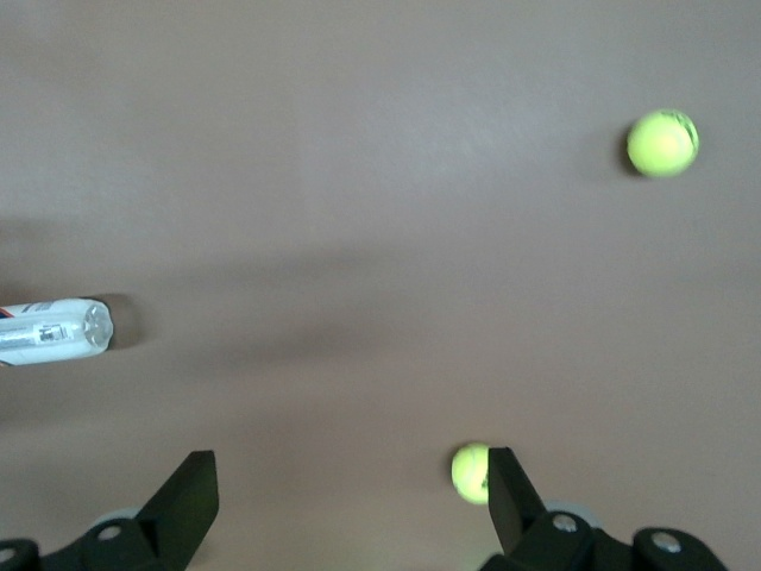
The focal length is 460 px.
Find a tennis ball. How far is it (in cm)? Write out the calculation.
Pixel: (661, 143)
Opposite edges: (663, 110), (663, 176)
Apparent size = 176 - 110 = 66 px
True size ≈ 7.0 cm
Depth = focal length * true size / apparent size = 460 * 7.0 / 66 = 48.8 cm
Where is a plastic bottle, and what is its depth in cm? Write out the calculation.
Pixel: (62, 330)
Opposite edges: (51, 301), (58, 360)
Apparent size = sqrt((58 - 51)^2 + (360 - 301)^2) = 59 px
True size ≈ 7.0 cm
Depth = focal length * true size / apparent size = 460 * 7.0 / 59 = 54.6 cm
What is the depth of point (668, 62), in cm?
51.7
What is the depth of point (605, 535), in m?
0.107
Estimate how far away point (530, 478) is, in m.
0.632
